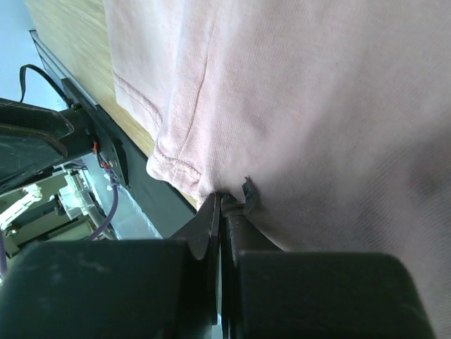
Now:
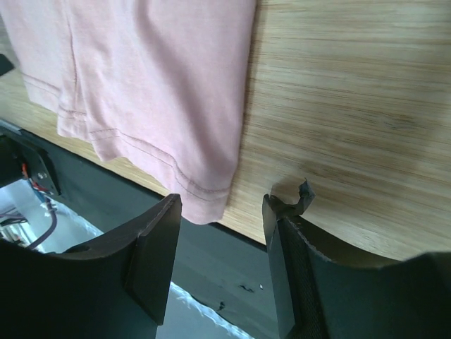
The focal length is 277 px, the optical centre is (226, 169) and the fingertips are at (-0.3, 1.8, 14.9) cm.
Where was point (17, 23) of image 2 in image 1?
[122, 16]
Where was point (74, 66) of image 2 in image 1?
[193, 114]
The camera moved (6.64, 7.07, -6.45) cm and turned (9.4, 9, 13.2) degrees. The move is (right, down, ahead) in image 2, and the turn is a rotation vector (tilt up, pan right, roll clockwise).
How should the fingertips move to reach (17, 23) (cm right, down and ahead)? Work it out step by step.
In image 1: (122, 16)
Lens distortion: small
With the camera's turn undone = (122, 16) rotated by (-9.4, -9, -13.2) degrees = (50, 93)
Disparity in y = 93 - 23 = 70 px
Pixels from centre = 93 - 169 = -76 px
Depth = (focal length * move down - pixels from centre * move ahead) / disparity = (277 * 7.07 - (-76) * (-6.45)) / 70 = (1958.39 - 490.2) / 70 = 1468.19 / 70 = 21.0 cm
Right of the camera ≈ -16.0 cm
Down from the camera ≈ -11.1 cm
From the fingertips = (right, down, depth) - fingertips = (-16.0, -11.1, 21.0) - (-0.3, 1.8, 14.9) = (-15.7, -12.9, 6.1) cm
If I closed now, would that point be between the fingertips? no
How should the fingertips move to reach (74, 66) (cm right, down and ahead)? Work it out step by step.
In image 1: (193, 114)
Lens distortion: small
With the camera's turn undone = (193, 114) rotated by (-9.4, -9, -13.2) degrees = (142, 173)
Disparity in y = 173 - 66 = 107 px
Pixels from centre = 173 - 169 = 4 px
Depth = (focal length * move down - pixels from centre * move ahead) / disparity = (277 * 7.07 - 4 * (-6.45)) / 107 = (1958.39 - (-25.8)) / 107 = 1984.19 / 107 = 18.5 cm
Right of the camera ≈ -10.3 cm
Down from the camera ≈ -7.0 cm
From the fingertips = (right, down, depth) - fingertips = (-10.3, -7.0, 18.5) - (-0.3, 1.8, 14.9) = (-10.0, -8.8, 3.6) cm
If I closed now, would that point be between the fingertips? no
